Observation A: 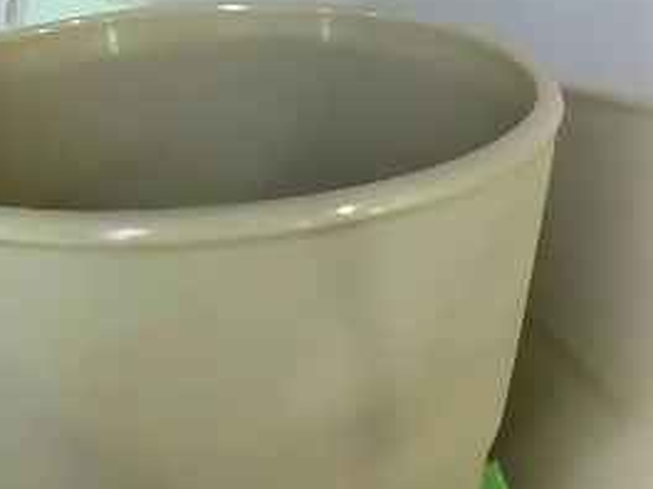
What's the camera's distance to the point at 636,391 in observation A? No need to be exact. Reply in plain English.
149 mm from the camera.
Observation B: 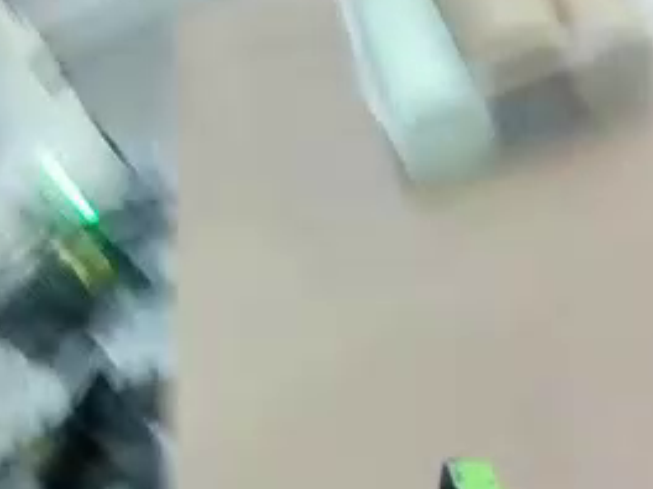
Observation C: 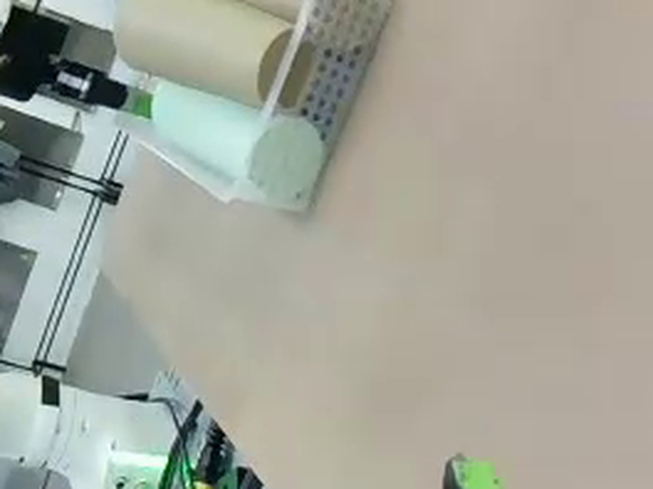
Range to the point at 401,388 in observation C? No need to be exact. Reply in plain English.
The point at 401,388 in observation C sits about 516 mm away.
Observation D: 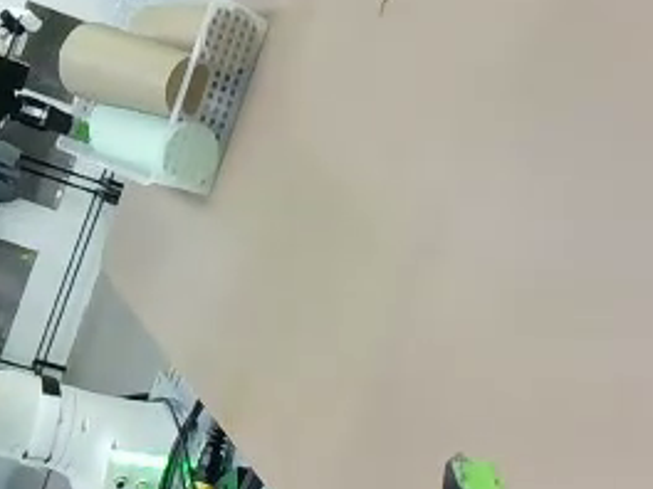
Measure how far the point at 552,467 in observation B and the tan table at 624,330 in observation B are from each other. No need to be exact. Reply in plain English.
Around 92 mm.
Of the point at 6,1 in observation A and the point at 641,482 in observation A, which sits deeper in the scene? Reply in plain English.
The point at 6,1 in observation A, it's more distant.
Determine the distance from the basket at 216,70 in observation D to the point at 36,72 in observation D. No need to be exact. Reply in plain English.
The distance is about 266 mm.
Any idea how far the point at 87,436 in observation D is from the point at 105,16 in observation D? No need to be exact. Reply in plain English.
Close to 3519 mm.
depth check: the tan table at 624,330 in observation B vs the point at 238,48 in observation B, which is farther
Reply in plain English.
The point at 238,48 in observation B is the farther one.
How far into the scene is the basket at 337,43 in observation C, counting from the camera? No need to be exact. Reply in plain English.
Around 658 mm.
